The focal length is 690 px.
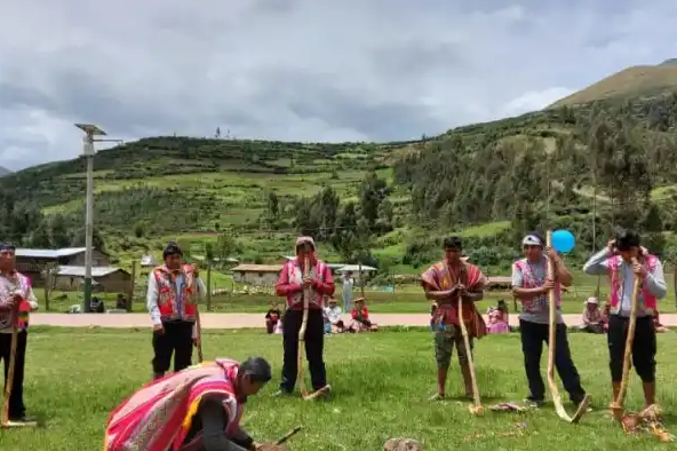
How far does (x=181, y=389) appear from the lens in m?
5.91

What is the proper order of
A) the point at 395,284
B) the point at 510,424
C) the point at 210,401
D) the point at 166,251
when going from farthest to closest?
the point at 395,284 → the point at 166,251 → the point at 510,424 → the point at 210,401

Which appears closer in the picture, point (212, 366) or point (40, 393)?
point (212, 366)

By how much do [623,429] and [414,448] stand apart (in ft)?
8.78

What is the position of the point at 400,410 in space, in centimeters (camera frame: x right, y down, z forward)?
(81, 241, 882)

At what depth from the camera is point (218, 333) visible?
22603mm

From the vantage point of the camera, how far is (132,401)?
608 centimetres

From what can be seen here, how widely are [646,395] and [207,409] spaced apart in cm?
528

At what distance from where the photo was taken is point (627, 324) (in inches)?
318

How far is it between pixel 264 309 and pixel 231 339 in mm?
17292

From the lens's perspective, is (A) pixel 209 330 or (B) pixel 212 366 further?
(A) pixel 209 330

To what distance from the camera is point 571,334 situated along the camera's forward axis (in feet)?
67.8

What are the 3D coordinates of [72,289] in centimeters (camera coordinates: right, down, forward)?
(-2516, 607, 6584)

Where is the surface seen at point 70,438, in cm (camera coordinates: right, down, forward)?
(-303, 241, 776)

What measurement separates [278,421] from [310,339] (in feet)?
6.18

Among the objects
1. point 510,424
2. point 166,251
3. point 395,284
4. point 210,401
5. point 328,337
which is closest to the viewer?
point 210,401

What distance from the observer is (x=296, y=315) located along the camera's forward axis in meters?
10.2

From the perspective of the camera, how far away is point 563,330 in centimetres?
891

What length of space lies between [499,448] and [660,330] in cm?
1723

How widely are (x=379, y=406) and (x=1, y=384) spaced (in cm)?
660

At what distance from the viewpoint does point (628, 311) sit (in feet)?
26.2

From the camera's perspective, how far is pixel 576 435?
7.26 meters

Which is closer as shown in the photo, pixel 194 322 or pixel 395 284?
pixel 194 322
